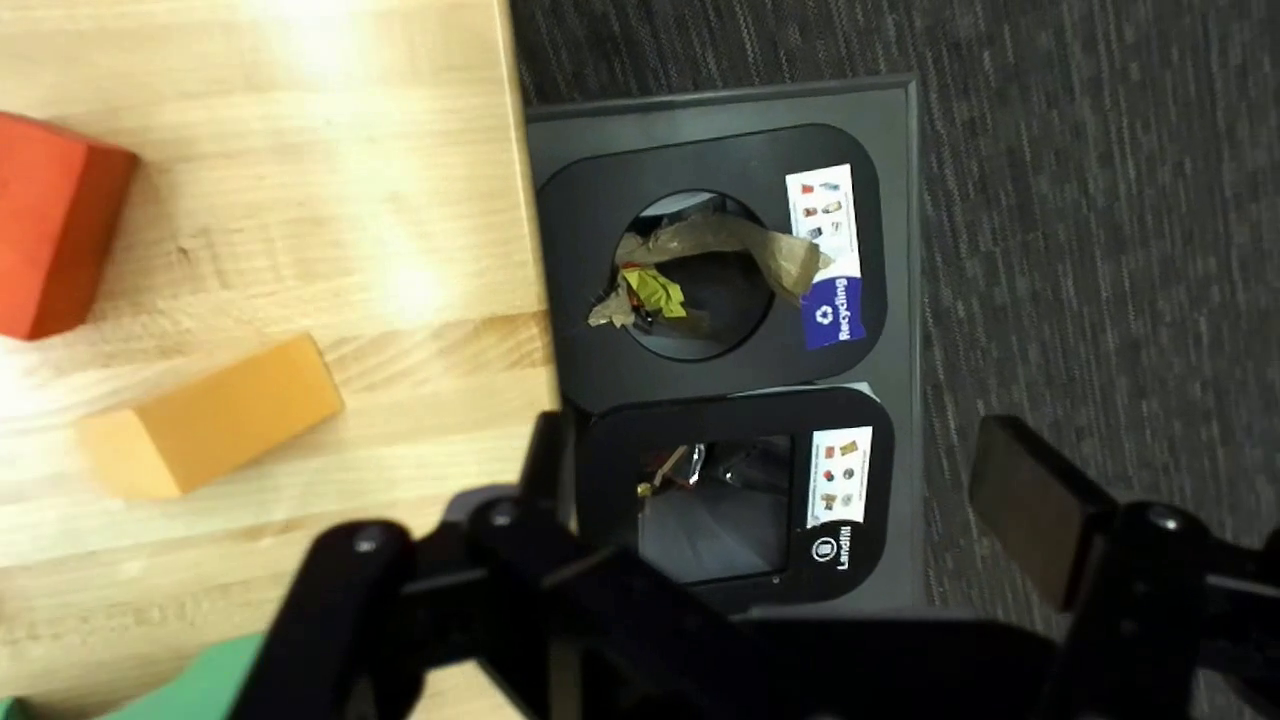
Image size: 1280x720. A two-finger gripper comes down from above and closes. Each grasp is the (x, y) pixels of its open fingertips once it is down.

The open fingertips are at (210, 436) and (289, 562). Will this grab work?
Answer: No

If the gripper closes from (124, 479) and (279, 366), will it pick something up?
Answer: No

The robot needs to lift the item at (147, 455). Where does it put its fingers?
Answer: [[163, 356], [234, 487]]

